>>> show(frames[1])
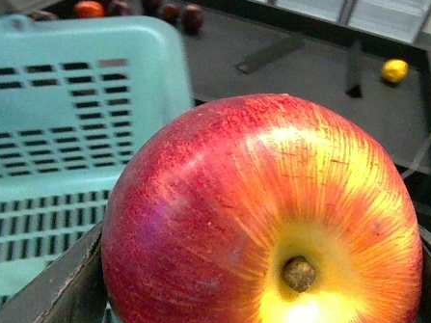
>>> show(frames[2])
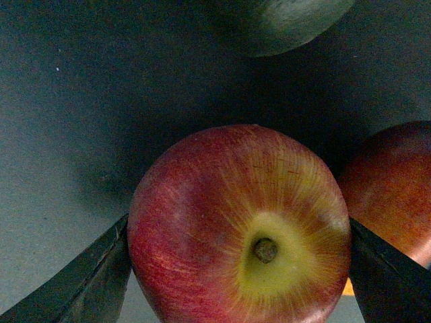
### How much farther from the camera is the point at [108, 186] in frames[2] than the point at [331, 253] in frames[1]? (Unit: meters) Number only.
0.047

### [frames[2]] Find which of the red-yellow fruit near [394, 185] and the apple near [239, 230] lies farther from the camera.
red-yellow fruit

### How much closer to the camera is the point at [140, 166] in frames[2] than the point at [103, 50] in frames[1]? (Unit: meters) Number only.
0.190

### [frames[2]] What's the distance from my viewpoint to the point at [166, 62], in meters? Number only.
0.126

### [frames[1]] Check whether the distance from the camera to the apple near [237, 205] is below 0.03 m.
no

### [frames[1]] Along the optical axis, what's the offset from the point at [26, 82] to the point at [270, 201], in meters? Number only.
-0.257

